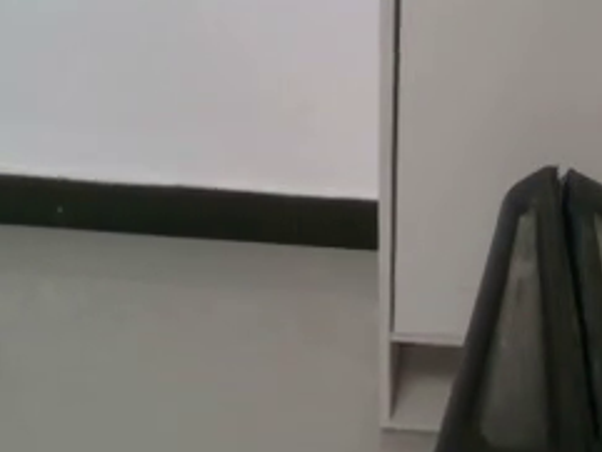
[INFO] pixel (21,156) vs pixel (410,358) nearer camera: pixel (410,358)
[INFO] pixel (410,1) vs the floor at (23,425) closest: pixel (410,1)
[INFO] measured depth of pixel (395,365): 0.719 meters
